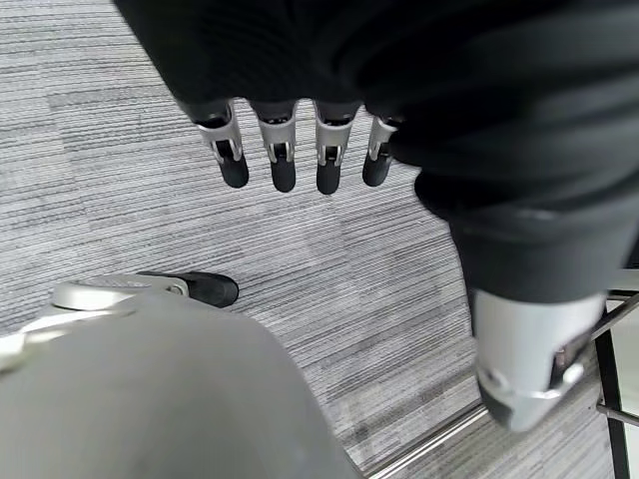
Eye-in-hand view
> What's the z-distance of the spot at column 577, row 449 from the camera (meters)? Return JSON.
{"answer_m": 1.051}
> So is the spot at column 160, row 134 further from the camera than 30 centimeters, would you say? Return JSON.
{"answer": true}
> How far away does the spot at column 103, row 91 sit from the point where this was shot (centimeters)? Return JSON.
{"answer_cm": 54.3}
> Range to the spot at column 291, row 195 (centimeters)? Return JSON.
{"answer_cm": 66.7}
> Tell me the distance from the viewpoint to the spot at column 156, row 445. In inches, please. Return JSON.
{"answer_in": 4.0}
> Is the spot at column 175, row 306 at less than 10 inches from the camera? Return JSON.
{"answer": true}
